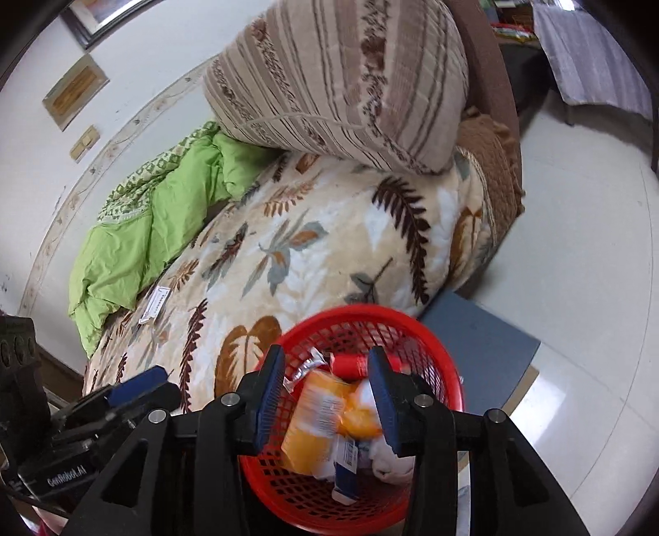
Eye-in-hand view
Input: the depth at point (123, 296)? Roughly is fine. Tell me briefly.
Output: It's about 66cm away.
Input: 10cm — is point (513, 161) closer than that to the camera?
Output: no
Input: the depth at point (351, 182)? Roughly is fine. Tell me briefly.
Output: The depth is 41cm.
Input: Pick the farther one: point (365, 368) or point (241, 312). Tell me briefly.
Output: Point (241, 312), I'd say.
